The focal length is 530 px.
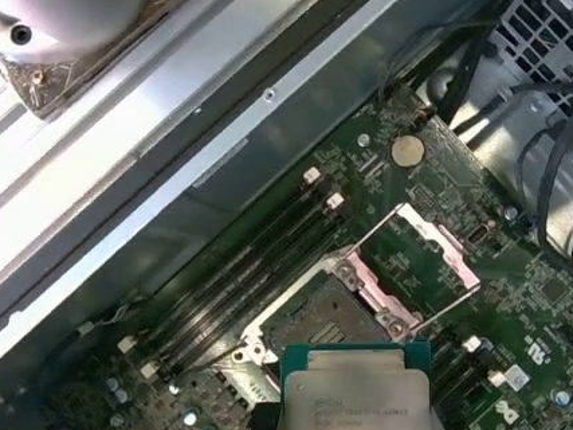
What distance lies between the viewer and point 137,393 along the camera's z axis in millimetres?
331

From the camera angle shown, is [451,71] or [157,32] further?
[157,32]

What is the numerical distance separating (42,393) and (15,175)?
0.152 meters

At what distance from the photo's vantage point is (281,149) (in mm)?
285

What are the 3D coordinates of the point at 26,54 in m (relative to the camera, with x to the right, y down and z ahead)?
(-0.167, -0.103, 0.355)

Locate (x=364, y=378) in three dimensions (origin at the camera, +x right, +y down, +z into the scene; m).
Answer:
(0.023, 0.048, 0.156)

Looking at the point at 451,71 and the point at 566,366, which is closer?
the point at 566,366

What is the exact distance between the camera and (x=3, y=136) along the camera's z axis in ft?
1.252

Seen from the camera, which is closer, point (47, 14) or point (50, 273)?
point (50, 273)

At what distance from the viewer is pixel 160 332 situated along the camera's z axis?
329 millimetres

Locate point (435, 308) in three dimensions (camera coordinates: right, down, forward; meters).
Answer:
(0.091, 0.057, 0.318)

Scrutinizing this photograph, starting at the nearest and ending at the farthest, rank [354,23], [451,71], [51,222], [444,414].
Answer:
1. [444,414]
2. [354,23]
3. [451,71]
4. [51,222]

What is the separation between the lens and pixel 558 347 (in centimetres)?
30.9

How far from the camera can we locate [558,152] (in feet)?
0.836

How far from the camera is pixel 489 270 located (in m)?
0.317

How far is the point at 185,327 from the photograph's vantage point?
330 millimetres

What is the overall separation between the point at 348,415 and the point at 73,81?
30.5cm

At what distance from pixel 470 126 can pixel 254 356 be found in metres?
0.199

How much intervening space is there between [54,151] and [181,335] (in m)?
0.158

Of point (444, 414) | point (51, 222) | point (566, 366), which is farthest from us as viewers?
point (51, 222)

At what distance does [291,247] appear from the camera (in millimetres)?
328

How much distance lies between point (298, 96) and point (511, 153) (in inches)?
7.85

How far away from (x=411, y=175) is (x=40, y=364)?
0.231 meters
